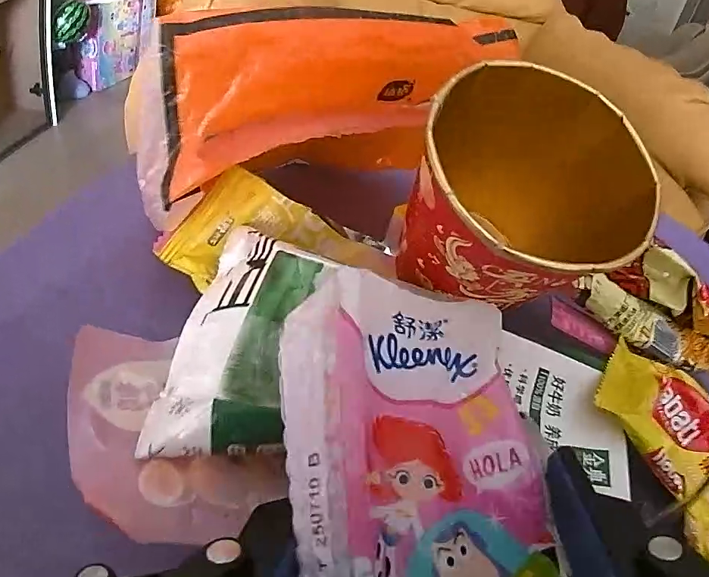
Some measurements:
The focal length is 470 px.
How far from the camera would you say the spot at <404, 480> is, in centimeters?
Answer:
About 9.7 centimeters
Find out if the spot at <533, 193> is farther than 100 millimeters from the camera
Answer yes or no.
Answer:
Yes
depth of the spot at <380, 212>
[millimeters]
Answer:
About 238 millimeters
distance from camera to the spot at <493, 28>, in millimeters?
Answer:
About 159 millimeters
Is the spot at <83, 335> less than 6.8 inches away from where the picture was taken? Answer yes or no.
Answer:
Yes
